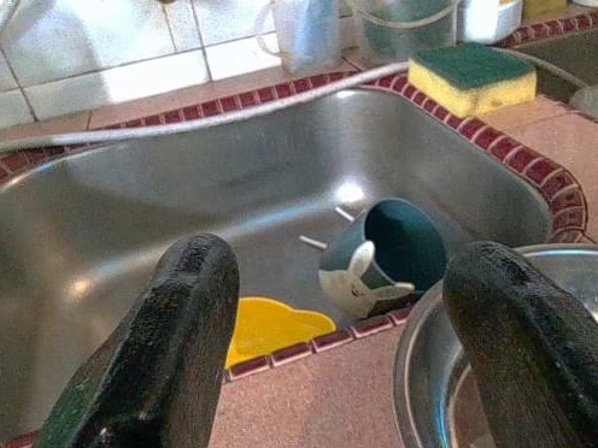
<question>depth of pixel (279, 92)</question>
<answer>About 19.8 inches from the camera.</answer>
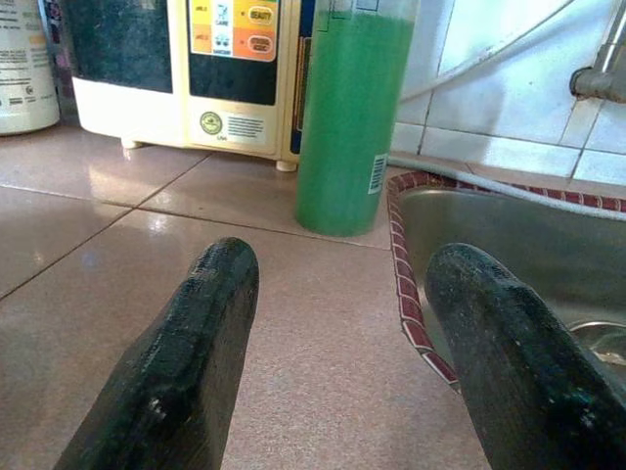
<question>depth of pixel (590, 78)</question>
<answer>About 16.3 inches from the camera.</answer>
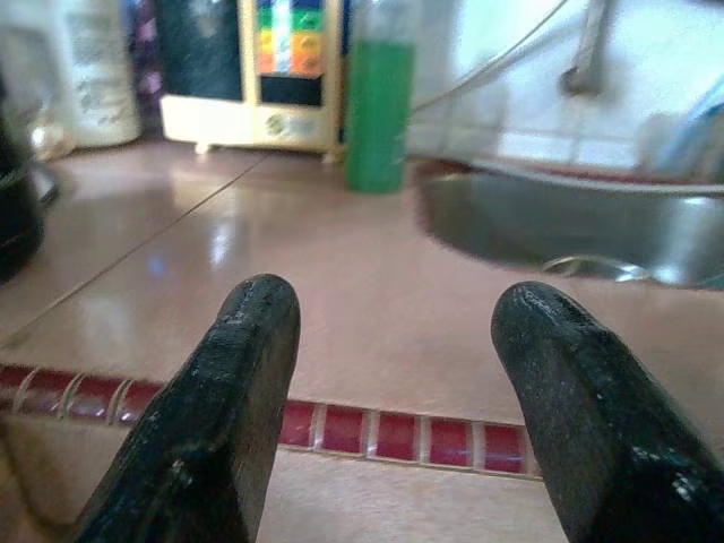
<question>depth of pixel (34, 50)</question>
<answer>About 18.3 inches from the camera.</answer>
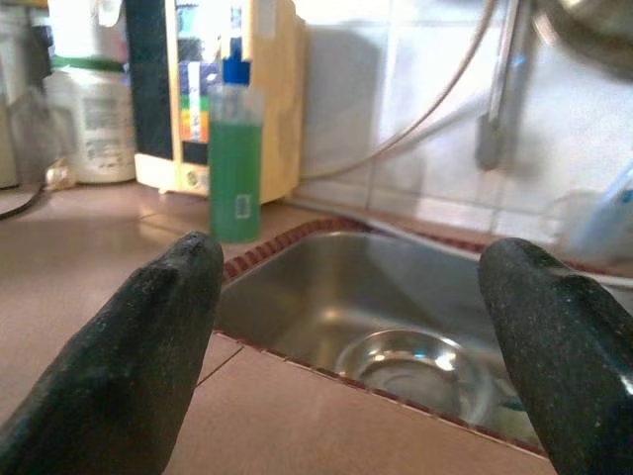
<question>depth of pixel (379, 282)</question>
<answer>About 22.6 inches from the camera.</answer>
